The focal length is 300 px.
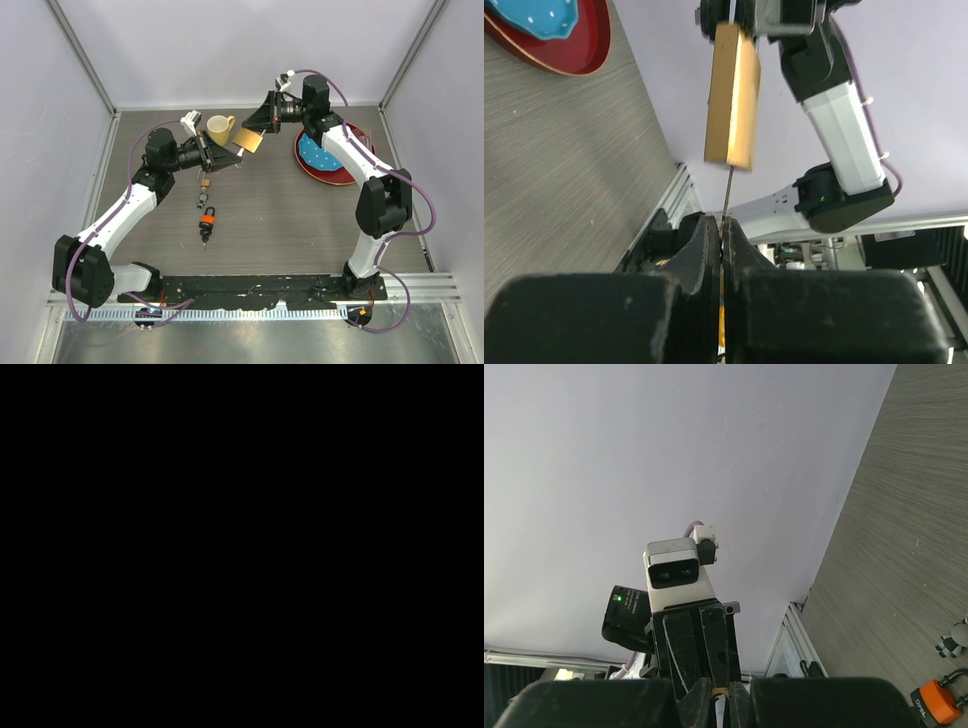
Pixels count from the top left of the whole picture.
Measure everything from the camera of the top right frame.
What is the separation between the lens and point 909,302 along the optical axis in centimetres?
3.2

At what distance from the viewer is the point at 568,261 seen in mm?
426

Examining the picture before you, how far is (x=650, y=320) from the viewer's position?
3.1cm

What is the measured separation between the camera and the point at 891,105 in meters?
0.694

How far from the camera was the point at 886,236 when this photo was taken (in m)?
0.980

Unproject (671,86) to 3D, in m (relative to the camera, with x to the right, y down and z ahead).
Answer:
(-0.139, -0.245, 0.750)

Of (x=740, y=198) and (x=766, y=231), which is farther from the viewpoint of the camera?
(x=740, y=198)

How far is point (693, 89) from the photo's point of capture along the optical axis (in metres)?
0.751

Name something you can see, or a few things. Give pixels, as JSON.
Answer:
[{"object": "padlock", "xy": [732, 99]}, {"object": "thin key", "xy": [727, 193]}]

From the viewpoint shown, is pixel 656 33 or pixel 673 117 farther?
pixel 673 117

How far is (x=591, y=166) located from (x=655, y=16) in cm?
40.0

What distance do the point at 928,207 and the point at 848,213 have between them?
53.0 centimetres

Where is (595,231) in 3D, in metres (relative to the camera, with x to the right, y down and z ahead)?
(-0.217, 0.079, 0.489)

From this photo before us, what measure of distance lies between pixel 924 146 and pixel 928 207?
193mm

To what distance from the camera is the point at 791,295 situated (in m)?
0.032

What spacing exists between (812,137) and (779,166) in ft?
0.385

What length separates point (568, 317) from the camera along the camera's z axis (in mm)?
31
